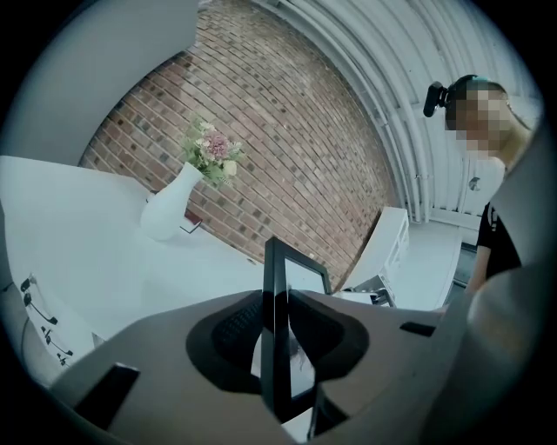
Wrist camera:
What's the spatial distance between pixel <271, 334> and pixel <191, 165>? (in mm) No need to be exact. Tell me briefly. 351 millimetres or so.
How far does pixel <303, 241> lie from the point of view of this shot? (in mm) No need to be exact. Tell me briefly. The camera is 912 millimetres from pixel <303, 241>.
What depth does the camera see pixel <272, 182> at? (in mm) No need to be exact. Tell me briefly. It's about 737 millimetres away.
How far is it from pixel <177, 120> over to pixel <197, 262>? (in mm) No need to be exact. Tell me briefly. That's roughly 680 millimetres.
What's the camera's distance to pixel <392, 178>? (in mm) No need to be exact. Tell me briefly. Maybe 1457 millimetres.
